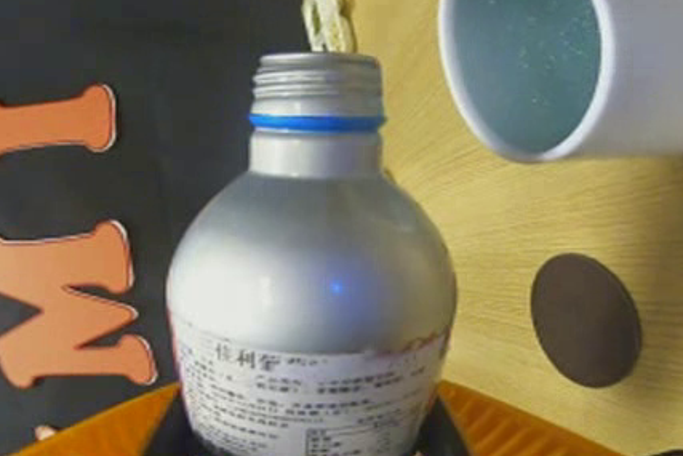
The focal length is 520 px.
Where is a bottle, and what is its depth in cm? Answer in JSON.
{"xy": [314, 293], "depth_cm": 8.9}
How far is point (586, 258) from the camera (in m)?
0.191
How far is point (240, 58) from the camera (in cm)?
69.8
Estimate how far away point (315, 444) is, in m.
0.098
